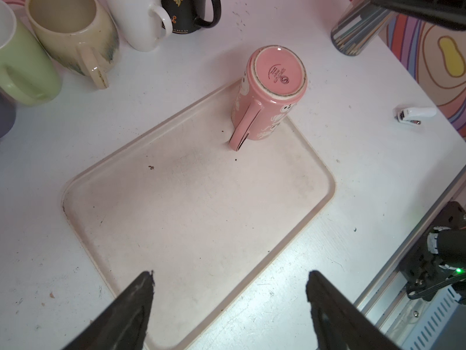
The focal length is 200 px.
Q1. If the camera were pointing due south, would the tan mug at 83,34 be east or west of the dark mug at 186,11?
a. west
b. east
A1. b. east

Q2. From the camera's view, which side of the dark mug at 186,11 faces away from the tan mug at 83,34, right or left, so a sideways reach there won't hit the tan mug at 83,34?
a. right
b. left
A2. a. right

